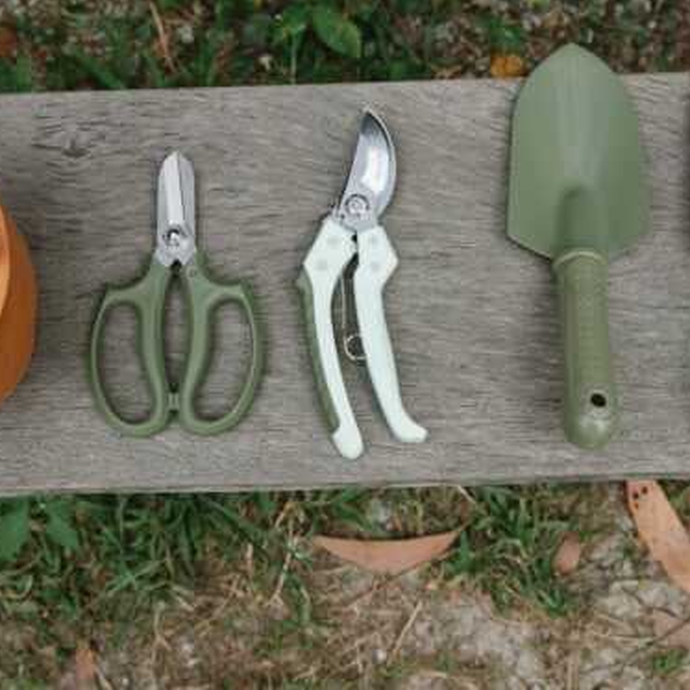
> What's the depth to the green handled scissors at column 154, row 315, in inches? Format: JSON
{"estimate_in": 38.3}
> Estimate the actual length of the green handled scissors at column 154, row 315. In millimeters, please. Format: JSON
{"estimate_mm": 162}
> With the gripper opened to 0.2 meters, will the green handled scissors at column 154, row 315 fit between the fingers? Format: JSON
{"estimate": true}
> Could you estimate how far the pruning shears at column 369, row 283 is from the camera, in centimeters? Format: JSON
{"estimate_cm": 98.1}
